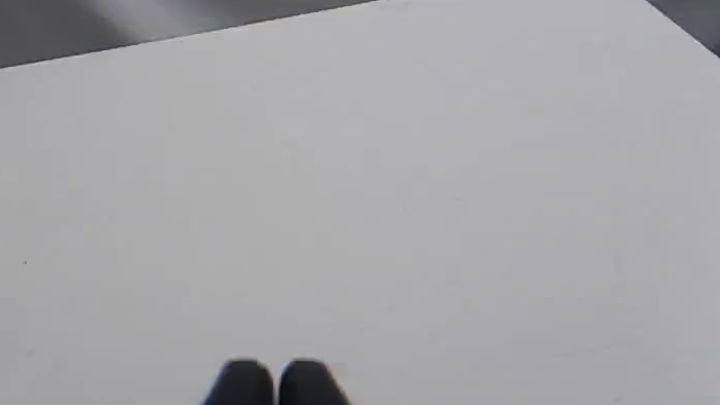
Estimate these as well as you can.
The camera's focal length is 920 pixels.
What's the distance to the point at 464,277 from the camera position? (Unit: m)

The camera is 0.423 m from the point at 464,277.

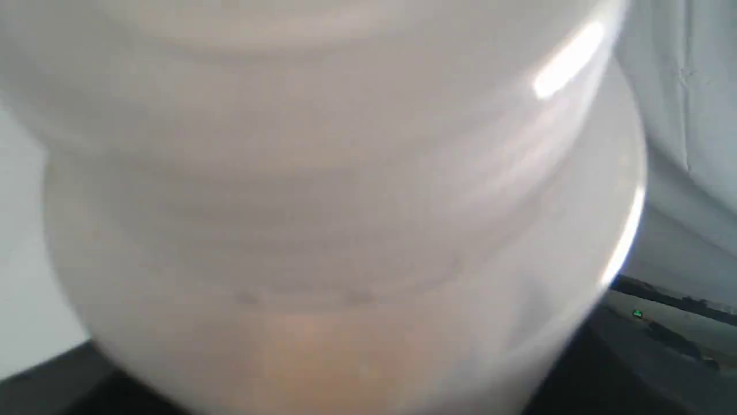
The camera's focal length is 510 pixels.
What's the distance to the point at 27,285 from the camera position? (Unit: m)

The camera is 0.232 m from the point at 27,285.

